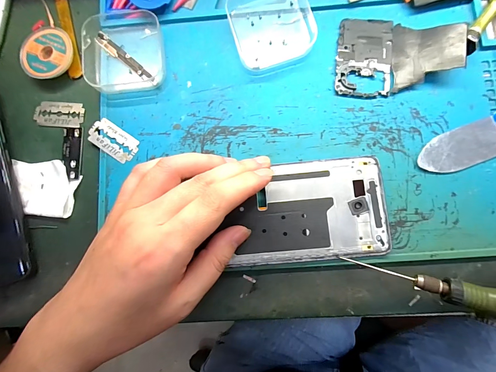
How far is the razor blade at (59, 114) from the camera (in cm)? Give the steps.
Endpoints: (33, 113), (84, 116)
Physical size ≈ 4.2 cm
Size in pixels = √((84 − 33)² + (116 − 113)²) = 51 px
Focal length ≈ 260 px
Depth = focal length × physical size ÷ size in pixels = 260 × 4.2 ÷ 51 = 21.4 cm
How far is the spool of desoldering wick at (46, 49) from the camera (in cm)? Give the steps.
Endpoints: (19, 52), (73, 52)
Physical size ≈ 4.4 cm
Size in pixels = 73 − 19 = 54 px
Depth = focal length × physical size ÷ size in pixels = 260 × 4.4 ÷ 54 = 21.2 cm
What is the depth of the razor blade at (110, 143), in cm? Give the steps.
Endpoints: (91, 126), (134, 155)
Physical size ≈ 4.2 cm
Size in pixels = √((134 − 91)² + (155 − 126)²) = 52 px
Depth = focal length × physical size ÷ size in pixels = 260 × 4.2 ÷ 52 = 21.0 cm
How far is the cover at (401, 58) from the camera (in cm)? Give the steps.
Endpoints: (335, 56), (466, 60)
Physical size ≈ 10.1 cm
Size in pixels = √((466 − 335)² + (60 − 56)²) = 131 px
Depth = focal length × physical size ÷ size in pixels = 260 × 10.1 ÷ 131 = 20.0 cm
